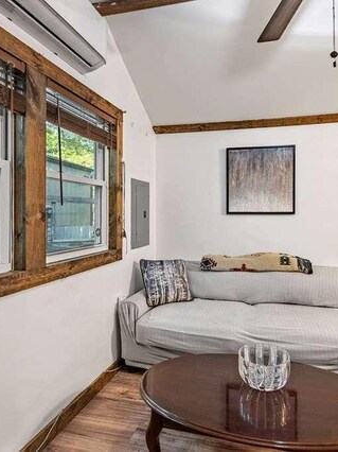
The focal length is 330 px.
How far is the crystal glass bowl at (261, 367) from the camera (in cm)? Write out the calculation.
Edges: (237, 367), (290, 367)
True span ≈ 25.9 cm
Span in pixels = 290 - 237 = 53 px
Distance = focal length × true span / span in pixels = 330 × 25.9 / 53 = 161.3 cm
